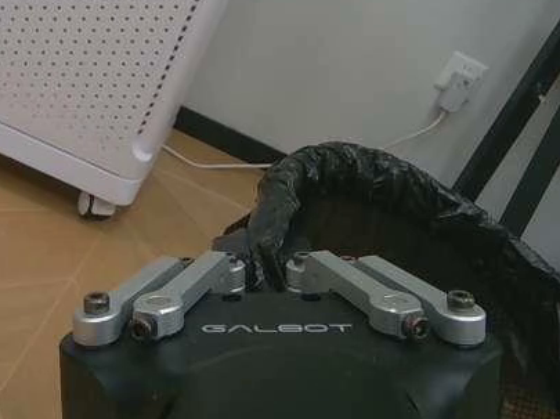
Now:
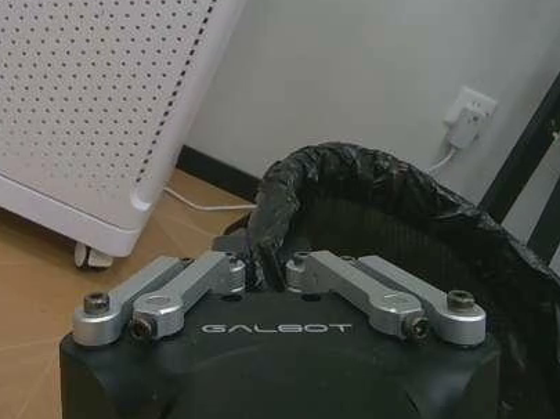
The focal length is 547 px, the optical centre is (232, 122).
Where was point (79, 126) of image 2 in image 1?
[83, 79]
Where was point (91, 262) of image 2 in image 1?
[95, 210]
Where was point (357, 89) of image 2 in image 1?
[351, 52]
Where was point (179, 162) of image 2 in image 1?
[176, 123]
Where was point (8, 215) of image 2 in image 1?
[14, 166]
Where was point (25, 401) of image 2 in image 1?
[36, 331]
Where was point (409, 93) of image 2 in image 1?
[402, 57]
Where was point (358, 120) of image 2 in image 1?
[352, 83]
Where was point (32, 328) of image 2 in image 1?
[40, 268]
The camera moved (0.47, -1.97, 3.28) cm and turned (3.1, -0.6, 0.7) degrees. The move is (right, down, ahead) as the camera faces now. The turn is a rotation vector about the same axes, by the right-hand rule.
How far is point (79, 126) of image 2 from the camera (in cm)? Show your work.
Match in image 1: (83, 79)
Lens distortion: small
Corrected for the turn = (83, 79) rotated by (-3.1, 0.6, -0.7) degrees = (89, 111)
Shift in y = 111 - 126 = -15 px
Pixels from centre = 111 - 122 = -11 px
Depth = (focal length · move down - pixels from centre · move ahead) / shift = (547 · (-1.97) - (-11) · 3.28) / (-15) = (-1077.59 - (-36.08)) / (-15) = -1041.51 / (-15) = 69.4 cm
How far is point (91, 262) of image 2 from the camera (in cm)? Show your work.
Match in image 1: (95, 210)
Lens distortion: small
Corrected for the turn = (95, 210) rotated by (-3.1, 0.6, -0.7) degrees = (101, 242)
Shift in y = 242 - 262 = -20 px
Pixels from centre = 242 - 122 = 120 px
Depth = (focal length · move down - pixels from centre · move ahead) / shift = (547 · (-1.97) - 120 · 3.28) / (-20) = (-1077.59 - 393.6) / (-20) = -1471.19 / (-20) = 73.6 cm
